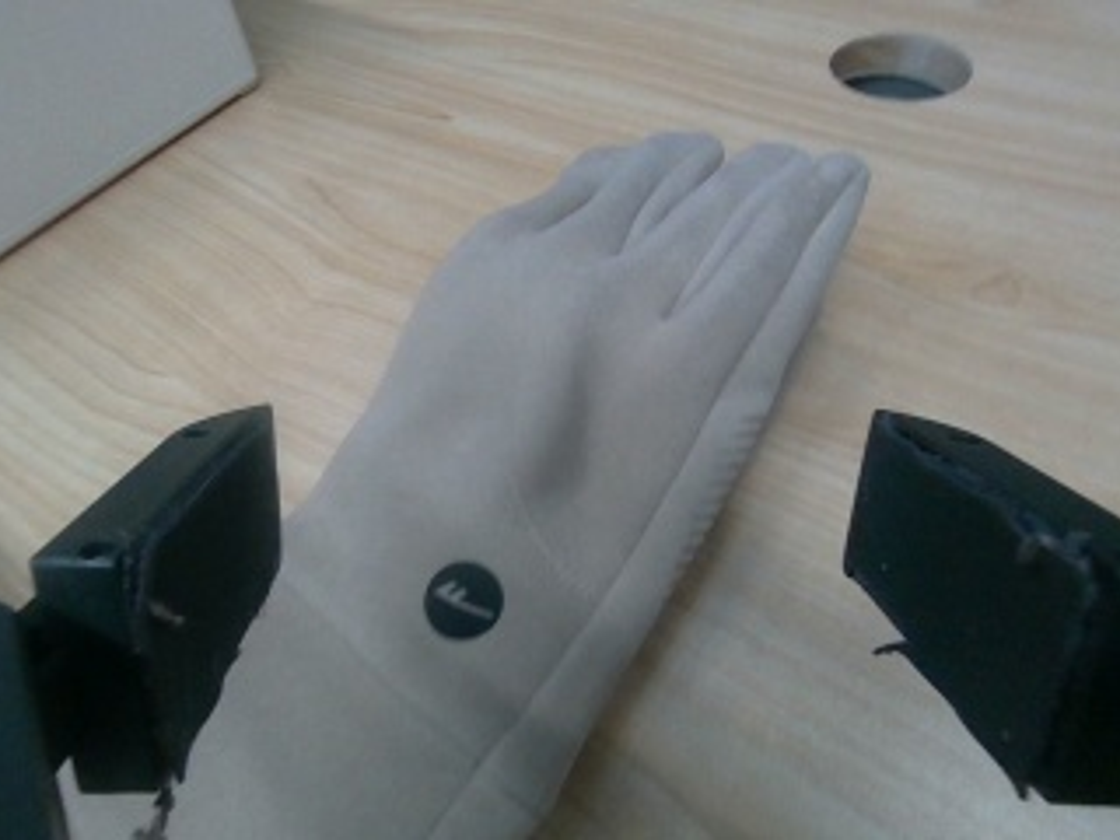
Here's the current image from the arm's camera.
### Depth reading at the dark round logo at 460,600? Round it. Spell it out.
fourteen centimetres

